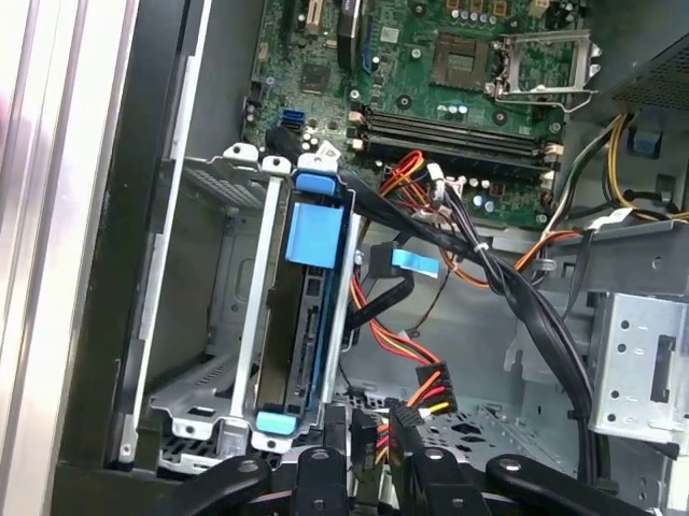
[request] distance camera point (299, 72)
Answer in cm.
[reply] approx. 33.2 centimeters
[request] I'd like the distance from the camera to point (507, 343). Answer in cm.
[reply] approx. 34.3 centimeters
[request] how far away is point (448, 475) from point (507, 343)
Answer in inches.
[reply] approx. 10.4 inches
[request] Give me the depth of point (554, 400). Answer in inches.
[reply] approx. 11.2 inches
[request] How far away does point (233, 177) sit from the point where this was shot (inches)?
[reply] approx. 8.6 inches
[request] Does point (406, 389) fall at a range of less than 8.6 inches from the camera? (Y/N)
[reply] N
